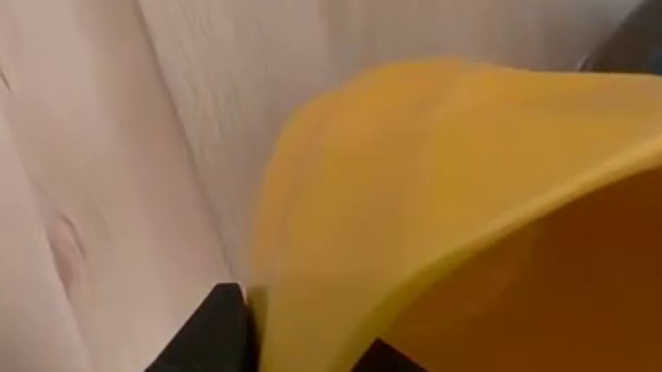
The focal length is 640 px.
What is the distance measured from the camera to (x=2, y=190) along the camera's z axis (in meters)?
0.29

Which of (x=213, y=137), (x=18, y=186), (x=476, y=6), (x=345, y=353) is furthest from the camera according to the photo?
(x=18, y=186)

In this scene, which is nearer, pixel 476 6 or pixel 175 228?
pixel 476 6

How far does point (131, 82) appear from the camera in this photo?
31.3 cm

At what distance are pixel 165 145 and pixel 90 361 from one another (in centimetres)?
11.7

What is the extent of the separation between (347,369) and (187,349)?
2.0 centimetres

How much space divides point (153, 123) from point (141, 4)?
14.7cm

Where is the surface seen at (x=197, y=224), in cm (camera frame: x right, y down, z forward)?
(-6.9, 2.0, 32.7)

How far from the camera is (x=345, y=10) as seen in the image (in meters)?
0.20

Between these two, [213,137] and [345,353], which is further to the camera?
[213,137]

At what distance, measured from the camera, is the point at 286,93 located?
0.19 metres

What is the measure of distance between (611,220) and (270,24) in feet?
0.36

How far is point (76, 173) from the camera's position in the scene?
306mm

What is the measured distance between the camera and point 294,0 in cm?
19.1

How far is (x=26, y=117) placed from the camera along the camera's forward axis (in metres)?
0.30

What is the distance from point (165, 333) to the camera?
0.32 metres

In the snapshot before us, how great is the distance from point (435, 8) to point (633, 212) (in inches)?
4.38

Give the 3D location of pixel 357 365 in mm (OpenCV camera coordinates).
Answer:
(3, 21, 77)

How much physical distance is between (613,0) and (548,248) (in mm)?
130

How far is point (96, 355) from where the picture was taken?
0.31 m

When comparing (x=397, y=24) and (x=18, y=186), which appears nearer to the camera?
(x=397, y=24)

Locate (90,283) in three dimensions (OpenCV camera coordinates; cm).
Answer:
(-12.1, 5.0, 31.0)

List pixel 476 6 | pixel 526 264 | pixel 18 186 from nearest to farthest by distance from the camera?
pixel 526 264 → pixel 476 6 → pixel 18 186
